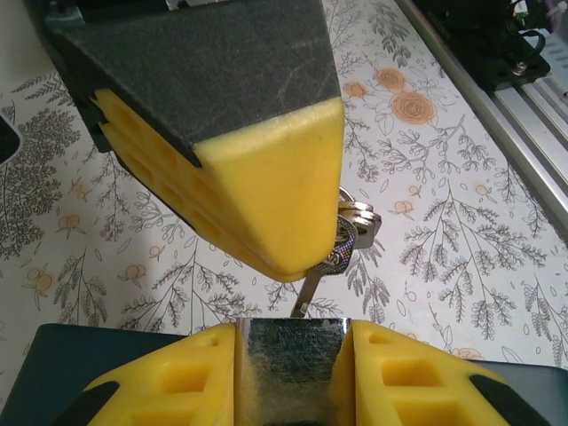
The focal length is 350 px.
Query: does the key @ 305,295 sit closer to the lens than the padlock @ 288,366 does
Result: nope
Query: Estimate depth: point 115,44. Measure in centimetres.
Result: 6.5 cm
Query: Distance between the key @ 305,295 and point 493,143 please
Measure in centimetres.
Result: 27.4 cm
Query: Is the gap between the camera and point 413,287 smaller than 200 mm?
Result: nope
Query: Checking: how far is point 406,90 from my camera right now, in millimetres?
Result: 326 mm
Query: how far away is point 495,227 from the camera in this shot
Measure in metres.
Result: 0.259 m
